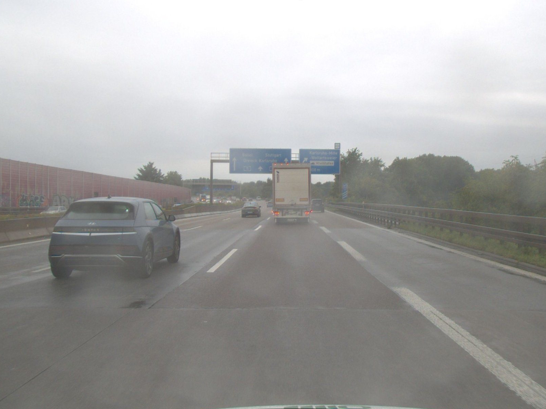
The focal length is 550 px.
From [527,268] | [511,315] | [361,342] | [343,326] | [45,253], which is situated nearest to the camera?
[361,342]

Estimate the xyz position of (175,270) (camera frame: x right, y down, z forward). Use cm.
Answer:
(-221, 144, 1273)

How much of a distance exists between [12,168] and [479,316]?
63865 millimetres

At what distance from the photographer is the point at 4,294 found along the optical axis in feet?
30.2

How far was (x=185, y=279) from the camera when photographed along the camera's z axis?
11.2 m

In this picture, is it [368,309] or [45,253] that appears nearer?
[368,309]

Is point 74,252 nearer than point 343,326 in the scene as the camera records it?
No

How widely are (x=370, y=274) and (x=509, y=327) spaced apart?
5.25m

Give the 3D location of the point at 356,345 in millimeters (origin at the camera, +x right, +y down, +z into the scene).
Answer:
(922, 1471, 6018)

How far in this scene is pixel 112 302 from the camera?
8.62 metres

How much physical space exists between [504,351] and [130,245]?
614 cm

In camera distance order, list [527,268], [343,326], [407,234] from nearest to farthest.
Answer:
[343,326]
[527,268]
[407,234]

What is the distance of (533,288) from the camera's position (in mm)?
9907

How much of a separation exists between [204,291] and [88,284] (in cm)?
192

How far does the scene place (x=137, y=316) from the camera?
24.7 feet

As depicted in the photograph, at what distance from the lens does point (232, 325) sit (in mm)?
7023

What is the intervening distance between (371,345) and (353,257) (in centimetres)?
983

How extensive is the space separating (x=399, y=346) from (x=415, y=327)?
43.7 inches

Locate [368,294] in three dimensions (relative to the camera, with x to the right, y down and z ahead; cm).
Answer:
(157, 142, 905)

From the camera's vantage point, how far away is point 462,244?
18630mm

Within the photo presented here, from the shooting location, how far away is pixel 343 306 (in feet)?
26.8

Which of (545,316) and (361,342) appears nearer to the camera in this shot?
(361,342)

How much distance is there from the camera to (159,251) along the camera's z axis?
12.2 metres
